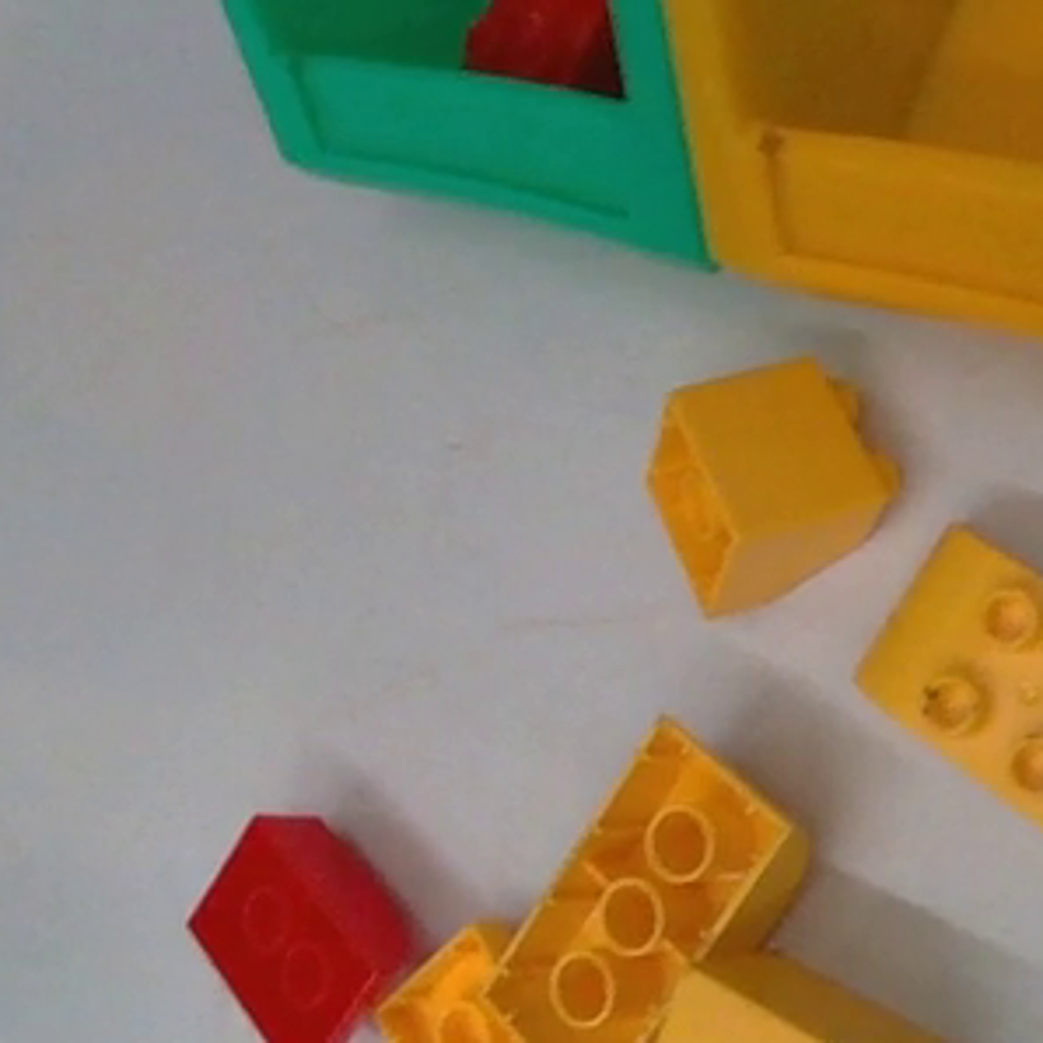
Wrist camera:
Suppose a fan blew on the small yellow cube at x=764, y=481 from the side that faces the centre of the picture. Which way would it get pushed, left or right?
Right.
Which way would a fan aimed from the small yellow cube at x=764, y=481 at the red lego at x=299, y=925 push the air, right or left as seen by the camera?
Left.
